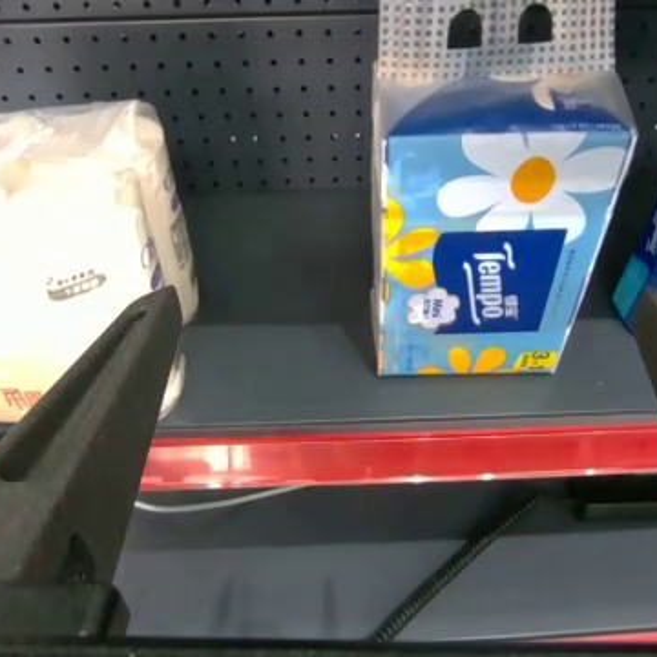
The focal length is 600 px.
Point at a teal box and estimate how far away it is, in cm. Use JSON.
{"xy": [502, 157], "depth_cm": 31.4}
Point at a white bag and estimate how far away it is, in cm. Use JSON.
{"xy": [28, 234], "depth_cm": 30.7}
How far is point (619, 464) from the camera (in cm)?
43.6
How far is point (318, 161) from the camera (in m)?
0.579
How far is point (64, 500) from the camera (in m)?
0.076
